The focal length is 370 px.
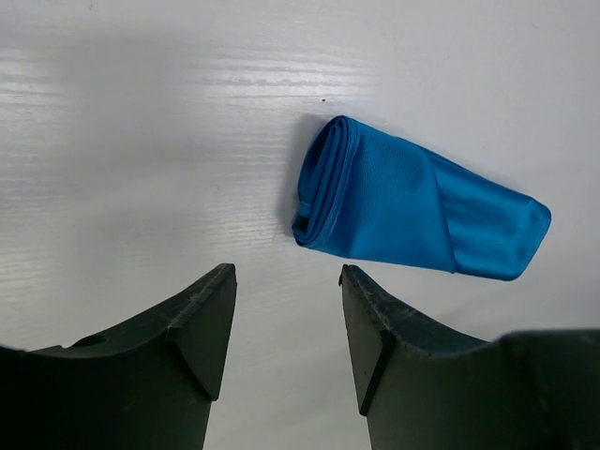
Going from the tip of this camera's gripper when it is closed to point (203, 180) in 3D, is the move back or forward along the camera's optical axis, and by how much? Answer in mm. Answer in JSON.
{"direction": "forward", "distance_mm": 55}

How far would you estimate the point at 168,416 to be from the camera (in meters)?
0.07

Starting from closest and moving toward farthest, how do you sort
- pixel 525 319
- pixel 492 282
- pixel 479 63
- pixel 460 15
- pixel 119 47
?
pixel 119 47 → pixel 460 15 → pixel 479 63 → pixel 492 282 → pixel 525 319

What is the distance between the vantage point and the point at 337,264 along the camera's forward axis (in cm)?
27.2

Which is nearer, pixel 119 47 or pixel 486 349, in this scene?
pixel 486 349

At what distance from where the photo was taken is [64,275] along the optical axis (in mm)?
186

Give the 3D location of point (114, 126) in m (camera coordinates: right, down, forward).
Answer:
(-0.091, -0.050, 0.175)

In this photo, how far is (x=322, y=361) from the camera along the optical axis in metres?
0.30

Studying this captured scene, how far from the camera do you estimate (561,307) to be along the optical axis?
1.560ft

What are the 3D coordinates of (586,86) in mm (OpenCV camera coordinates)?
(268, -136, 343)

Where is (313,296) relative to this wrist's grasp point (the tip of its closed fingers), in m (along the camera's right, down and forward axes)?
(0.014, 0.033, 0.121)

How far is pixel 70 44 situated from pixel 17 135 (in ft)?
0.15

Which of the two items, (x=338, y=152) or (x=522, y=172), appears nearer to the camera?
(x=338, y=152)

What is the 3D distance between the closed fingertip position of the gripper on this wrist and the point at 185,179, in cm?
8.8

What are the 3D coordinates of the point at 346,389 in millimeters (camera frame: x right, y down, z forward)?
(39, 141, 324)

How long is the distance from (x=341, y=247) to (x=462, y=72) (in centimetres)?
15.9

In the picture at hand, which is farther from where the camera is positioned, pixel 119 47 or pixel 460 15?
pixel 460 15

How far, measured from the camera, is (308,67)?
8.32 inches

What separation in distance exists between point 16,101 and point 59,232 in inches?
2.41

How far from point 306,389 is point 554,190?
320 mm

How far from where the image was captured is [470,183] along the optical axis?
0.28m

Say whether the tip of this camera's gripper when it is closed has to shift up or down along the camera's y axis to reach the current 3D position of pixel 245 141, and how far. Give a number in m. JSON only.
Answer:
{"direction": "up", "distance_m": 0.067}

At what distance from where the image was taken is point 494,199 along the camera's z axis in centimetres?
30.0

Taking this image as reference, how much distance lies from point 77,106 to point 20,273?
86mm

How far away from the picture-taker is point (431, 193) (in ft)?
0.85

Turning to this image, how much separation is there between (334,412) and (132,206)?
9.92 inches

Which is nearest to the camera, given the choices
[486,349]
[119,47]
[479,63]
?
[486,349]
